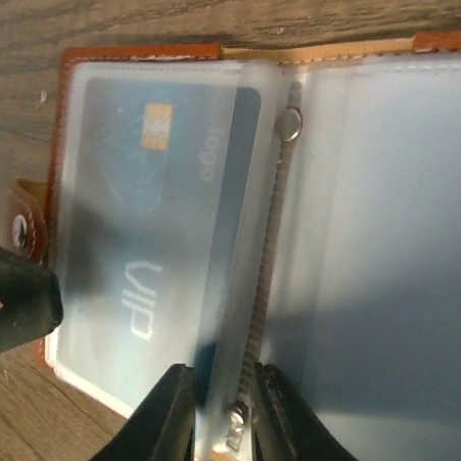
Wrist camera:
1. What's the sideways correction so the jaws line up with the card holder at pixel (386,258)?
32mm right
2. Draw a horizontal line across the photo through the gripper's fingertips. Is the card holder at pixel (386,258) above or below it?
above
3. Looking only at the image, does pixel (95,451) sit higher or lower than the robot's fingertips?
lower
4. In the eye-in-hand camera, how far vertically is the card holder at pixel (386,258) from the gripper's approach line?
36mm up
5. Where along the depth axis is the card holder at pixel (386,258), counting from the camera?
around 79mm
